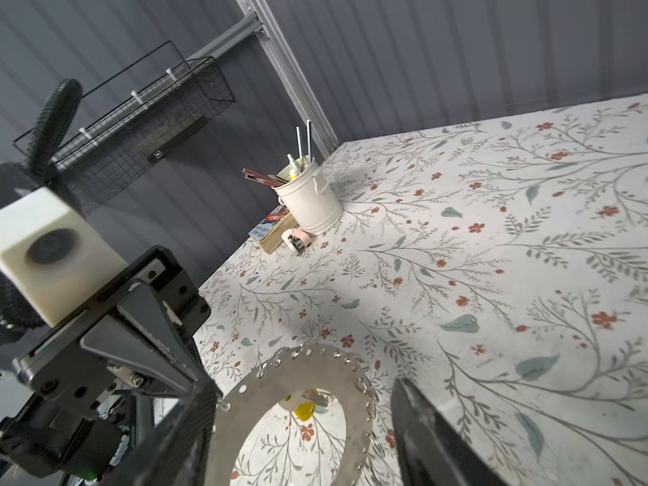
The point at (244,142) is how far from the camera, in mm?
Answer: approx. 727 millimetres
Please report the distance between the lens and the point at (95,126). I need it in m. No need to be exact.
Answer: approx. 0.52 metres
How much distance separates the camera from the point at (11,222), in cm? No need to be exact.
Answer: approx. 10 centimetres
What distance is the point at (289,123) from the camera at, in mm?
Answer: approx. 799 millimetres
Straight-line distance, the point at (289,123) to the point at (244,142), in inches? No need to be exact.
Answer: approx. 6 inches
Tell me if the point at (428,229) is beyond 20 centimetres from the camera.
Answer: yep
